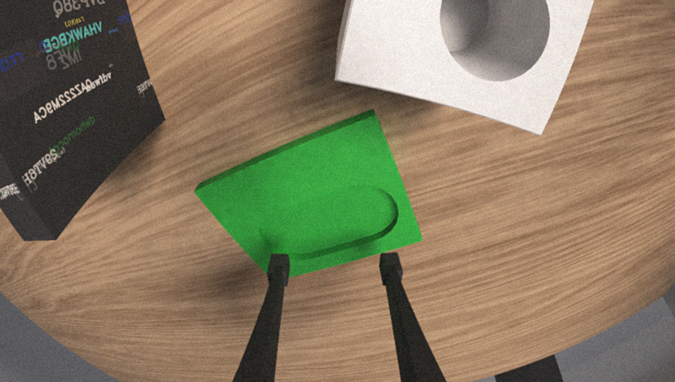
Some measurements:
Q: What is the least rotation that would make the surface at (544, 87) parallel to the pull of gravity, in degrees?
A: Around 90 degrees
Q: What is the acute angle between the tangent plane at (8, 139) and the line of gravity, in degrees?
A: Around 0 degrees
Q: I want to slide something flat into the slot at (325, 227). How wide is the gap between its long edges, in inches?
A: Around 1.7 in
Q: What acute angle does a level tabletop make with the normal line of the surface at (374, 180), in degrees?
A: Around 90 degrees
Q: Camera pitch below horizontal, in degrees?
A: Around 53 degrees
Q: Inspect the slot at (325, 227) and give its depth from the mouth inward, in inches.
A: Around 0.2 in
